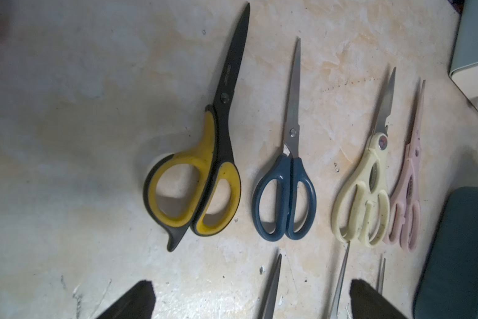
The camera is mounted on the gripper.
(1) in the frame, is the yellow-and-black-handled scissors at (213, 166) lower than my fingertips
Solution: No.
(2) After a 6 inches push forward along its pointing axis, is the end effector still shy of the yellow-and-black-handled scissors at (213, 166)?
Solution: No.
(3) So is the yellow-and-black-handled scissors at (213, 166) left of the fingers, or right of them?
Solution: I'd say left.
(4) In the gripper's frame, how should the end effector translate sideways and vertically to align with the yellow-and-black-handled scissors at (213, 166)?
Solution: It's 1.2 inches left and 0.9 inches up.
